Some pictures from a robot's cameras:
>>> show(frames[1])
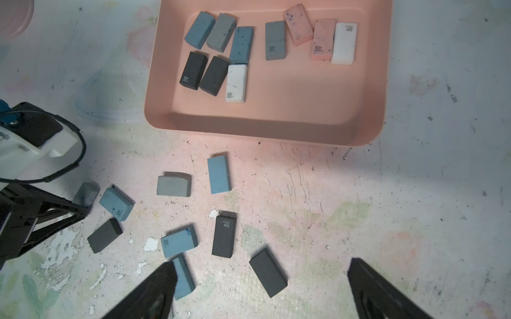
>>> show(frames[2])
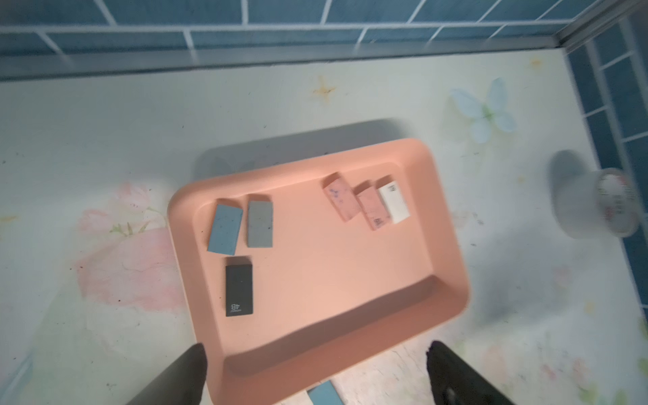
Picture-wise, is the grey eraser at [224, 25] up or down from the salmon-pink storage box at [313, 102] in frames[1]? up
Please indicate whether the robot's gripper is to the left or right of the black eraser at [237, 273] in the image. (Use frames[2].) right
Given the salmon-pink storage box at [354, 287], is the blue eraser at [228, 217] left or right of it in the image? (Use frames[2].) left
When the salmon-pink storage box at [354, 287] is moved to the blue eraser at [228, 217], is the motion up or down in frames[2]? up
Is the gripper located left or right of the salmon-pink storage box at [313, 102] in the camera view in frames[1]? left
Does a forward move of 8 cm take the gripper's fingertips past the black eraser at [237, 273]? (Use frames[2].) No
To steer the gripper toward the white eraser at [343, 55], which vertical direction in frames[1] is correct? up
